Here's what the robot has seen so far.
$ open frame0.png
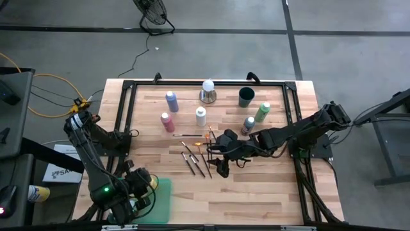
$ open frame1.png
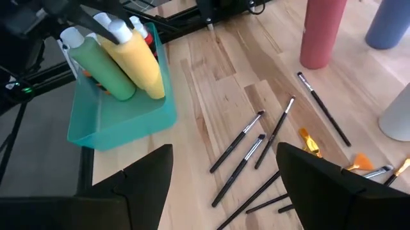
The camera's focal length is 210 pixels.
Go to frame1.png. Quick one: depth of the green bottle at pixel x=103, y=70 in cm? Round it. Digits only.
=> 38
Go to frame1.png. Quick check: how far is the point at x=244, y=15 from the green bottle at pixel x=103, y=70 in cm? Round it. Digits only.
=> 34
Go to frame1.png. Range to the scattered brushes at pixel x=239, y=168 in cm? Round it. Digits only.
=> 31
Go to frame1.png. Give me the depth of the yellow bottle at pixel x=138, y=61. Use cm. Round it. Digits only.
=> 34
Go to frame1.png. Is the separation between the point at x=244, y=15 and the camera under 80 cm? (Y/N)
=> Y
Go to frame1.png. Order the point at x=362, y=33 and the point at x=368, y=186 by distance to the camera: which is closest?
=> point at x=368, y=186
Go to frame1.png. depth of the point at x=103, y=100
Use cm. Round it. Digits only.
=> 47
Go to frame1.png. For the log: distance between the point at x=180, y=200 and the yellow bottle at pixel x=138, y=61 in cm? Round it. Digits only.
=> 23
